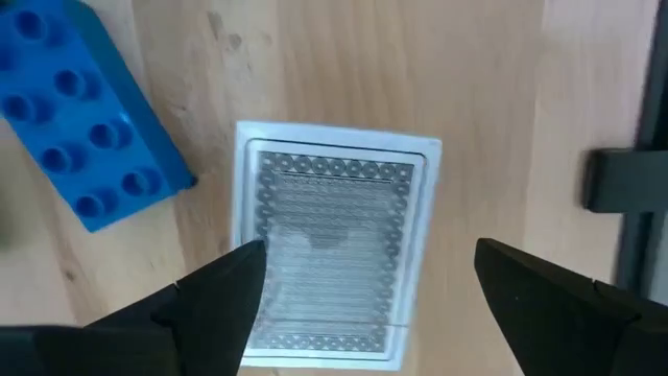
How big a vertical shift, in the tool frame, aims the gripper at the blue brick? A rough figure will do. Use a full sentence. Seen from the wrist camera, the blue brick sits off the gripper axis vertically, at 4 centimeters up.
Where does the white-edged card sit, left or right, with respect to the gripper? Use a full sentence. The side of the gripper that the white-edged card is on is the left.
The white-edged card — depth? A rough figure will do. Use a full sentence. From the lens, the white-edged card is about 11 centimeters away.
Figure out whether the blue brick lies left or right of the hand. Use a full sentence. Aligning the TCP with the blue brick requires a shift to the left.
